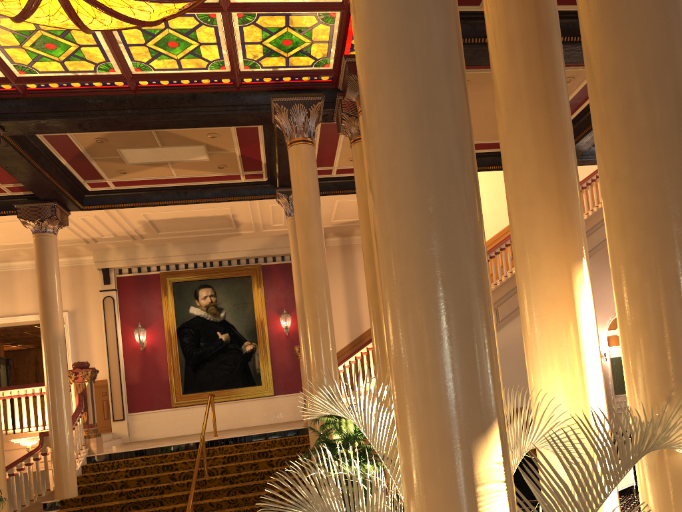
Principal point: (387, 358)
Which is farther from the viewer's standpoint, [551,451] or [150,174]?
[150,174]

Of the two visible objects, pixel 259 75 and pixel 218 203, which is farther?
pixel 218 203

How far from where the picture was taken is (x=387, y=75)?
1.74 metres

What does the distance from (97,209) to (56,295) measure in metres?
1.73

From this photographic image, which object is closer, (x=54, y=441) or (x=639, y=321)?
(x=639, y=321)

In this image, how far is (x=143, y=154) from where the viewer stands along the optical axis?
9.05 m

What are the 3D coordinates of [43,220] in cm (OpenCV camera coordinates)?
(-576, -232, 966)

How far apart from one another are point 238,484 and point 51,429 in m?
3.19

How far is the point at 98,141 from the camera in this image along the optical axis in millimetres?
8492

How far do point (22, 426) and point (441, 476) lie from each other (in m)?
21.3

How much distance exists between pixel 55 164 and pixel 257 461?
5775mm

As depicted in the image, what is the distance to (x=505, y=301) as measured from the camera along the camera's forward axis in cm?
1253

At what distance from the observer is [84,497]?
954 cm

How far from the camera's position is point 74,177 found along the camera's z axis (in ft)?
31.3

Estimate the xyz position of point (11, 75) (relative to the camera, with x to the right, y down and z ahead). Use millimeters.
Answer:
(-4295, -3218, 6562)

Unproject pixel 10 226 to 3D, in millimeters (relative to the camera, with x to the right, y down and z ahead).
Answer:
(-7732, -2715, 11839)

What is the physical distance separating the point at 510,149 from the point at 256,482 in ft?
26.9

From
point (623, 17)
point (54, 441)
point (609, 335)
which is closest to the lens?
point (623, 17)

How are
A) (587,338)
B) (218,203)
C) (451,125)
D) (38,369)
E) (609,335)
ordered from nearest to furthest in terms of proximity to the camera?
(451,125) → (587,338) → (218,203) → (609,335) → (38,369)

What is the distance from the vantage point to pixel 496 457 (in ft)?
5.61

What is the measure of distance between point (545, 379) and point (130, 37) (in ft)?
20.1

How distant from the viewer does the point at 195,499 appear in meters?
9.56

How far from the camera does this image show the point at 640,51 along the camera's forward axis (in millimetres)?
1884
